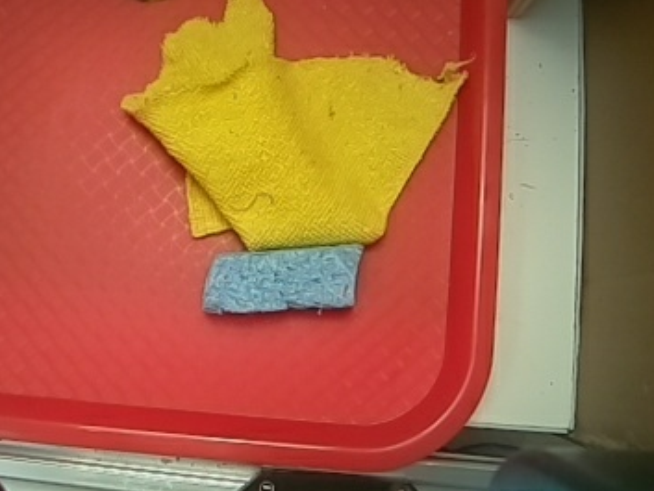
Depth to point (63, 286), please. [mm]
269mm
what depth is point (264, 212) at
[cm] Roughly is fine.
27cm
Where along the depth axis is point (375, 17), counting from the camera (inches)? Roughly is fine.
12in
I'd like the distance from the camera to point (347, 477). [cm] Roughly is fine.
26cm
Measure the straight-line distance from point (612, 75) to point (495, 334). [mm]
129mm
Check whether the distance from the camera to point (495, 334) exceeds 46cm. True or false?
False
